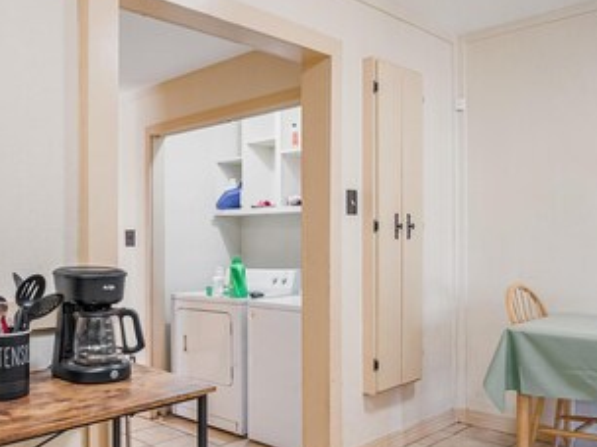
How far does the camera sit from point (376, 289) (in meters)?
3.05

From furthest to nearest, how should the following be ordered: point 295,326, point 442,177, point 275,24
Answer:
1. point 442,177
2. point 295,326
3. point 275,24

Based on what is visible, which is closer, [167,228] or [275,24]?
[275,24]

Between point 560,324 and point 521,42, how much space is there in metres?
1.72

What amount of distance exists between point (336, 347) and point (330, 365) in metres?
0.09

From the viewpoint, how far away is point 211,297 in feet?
11.9

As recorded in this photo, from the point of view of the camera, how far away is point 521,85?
3.69m

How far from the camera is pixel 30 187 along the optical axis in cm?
173

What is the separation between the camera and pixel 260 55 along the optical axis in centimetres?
347

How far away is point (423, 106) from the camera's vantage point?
356cm

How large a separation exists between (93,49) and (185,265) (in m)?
2.58

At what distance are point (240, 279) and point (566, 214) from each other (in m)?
1.92

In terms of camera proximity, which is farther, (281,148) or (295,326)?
(281,148)

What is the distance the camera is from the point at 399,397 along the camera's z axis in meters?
3.37

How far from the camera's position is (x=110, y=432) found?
6.32 ft

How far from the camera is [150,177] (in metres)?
4.09

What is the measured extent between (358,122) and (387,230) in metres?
0.58

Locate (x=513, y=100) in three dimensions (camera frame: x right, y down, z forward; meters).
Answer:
(1.26, -0.73, 3.72)

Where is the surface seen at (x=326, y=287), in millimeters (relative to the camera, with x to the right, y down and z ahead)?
(122, 310, 2835)

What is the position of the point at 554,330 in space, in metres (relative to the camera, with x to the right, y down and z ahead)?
(1.14, 0.49, 2.82)

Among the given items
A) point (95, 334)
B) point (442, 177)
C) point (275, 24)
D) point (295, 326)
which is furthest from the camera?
point (442, 177)

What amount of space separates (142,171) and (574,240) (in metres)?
2.80

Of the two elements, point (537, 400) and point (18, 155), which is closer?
point (18, 155)
